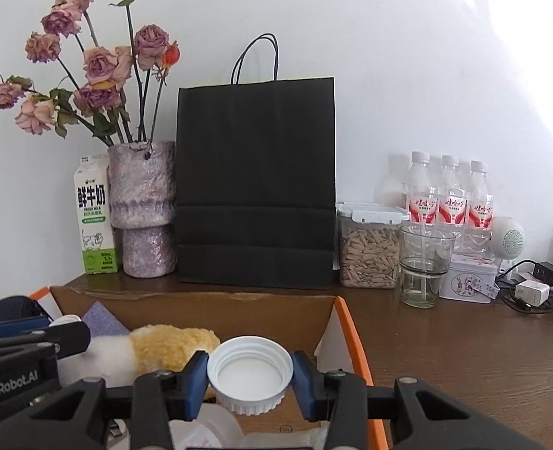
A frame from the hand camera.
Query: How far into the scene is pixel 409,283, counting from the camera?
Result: I'd estimate 46.1 cm.
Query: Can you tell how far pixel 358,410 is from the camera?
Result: About 6.9 cm from the camera.
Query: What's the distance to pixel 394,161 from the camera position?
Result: Roughly 57.9 cm from the viewpoint.
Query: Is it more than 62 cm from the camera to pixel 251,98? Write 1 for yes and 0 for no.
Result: 0
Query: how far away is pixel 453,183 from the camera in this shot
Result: It's 53.5 cm away.
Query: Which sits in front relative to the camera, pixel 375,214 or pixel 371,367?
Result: Looks like pixel 371,367.
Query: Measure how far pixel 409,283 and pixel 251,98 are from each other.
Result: Straight line: 37.2 cm.
